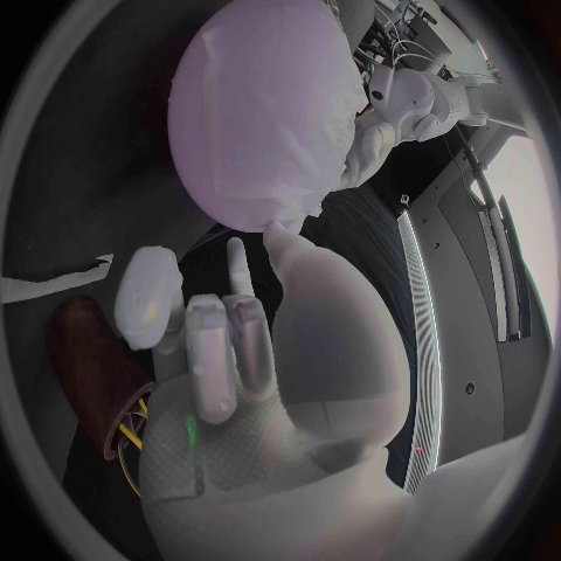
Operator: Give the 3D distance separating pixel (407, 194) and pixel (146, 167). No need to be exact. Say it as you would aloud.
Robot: Three hundred eleven centimetres.
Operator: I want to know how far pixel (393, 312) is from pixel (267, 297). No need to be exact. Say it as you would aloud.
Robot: One hundred twelve centimetres.
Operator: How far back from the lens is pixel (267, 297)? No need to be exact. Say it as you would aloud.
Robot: Sixty-nine centimetres.
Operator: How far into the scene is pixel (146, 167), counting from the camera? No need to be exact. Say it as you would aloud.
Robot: Eleven centimetres.
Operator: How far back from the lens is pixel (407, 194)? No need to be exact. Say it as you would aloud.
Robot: One hundred ninety-three centimetres.
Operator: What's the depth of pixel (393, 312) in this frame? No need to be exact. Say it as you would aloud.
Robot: One hundred ten centimetres.
